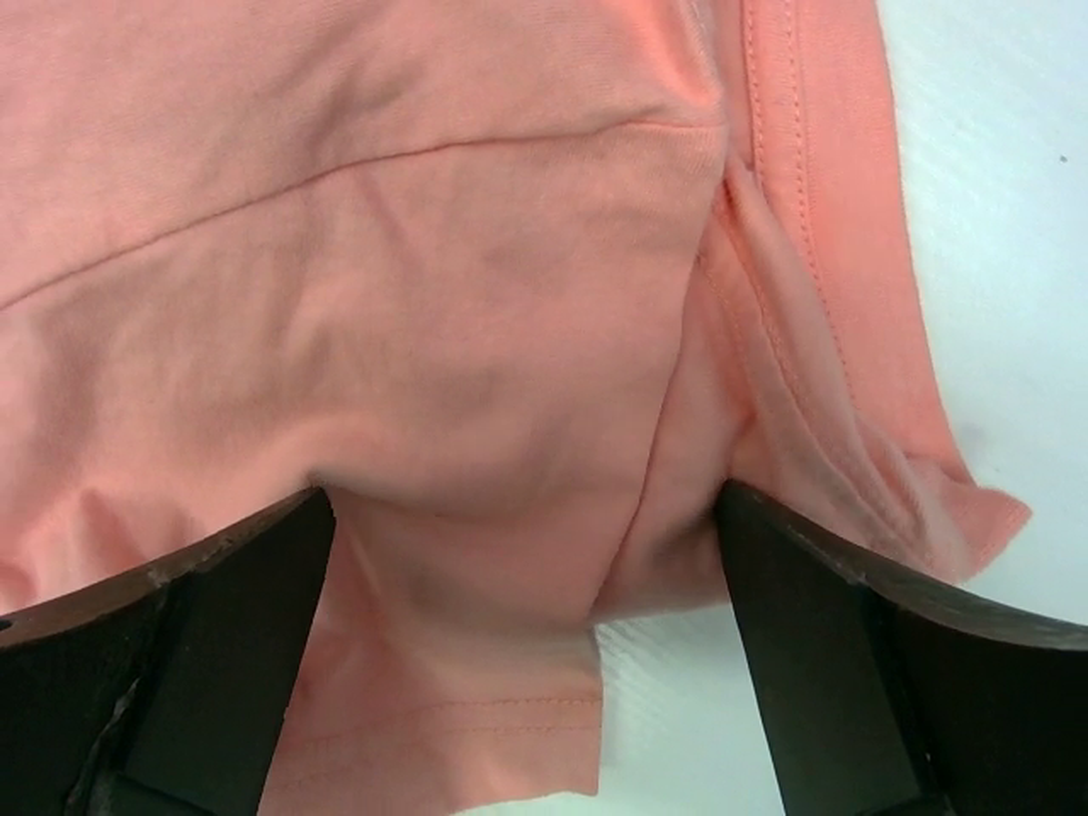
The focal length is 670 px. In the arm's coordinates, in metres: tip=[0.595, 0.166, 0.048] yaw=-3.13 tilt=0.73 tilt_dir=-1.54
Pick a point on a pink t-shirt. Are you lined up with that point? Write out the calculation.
Pink t-shirt: pixel (427, 289)
Spot straight below the gripper: (523, 499)
Offset right in the picture ≈ -0.016 m
Offset up in the picture ≈ 0.045 m
Picture right, in the arm's axes = (cos(yaw), sin(yaw)) = (cos(-3.13), sin(-3.13)) = (-1.000, -0.012)
Picture up, in the arm's axes = (-sin(yaw), cos(yaw)) = (0.012, -1.000)
Move = offset right * picture right + offset up * picture up = -0.016 * (-1.000, -0.012) + 0.045 * (0.012, -1.000) = (0.017, -0.045) m
Target = tip + move = (0.595, 0.166) + (0.017, -0.045) = (0.612, 0.121) m
Distance to move = sqrt(0.017^2 + (-0.045)^2) = 0.048 m
Lined up (within 0.02 m)? 0.048 >= 0.02, so no
